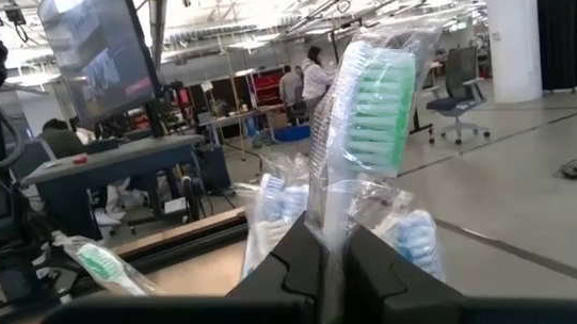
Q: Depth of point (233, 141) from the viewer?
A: Point (233, 141) sits 5.9 m from the camera.
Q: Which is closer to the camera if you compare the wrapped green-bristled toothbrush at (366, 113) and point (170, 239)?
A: The nearer to the camera, of the wrapped green-bristled toothbrush at (366, 113) and point (170, 239), is the wrapped green-bristled toothbrush at (366, 113).
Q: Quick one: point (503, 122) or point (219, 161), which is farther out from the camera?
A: Out of point (219, 161) and point (503, 122), the one further from the camera is point (503, 122).
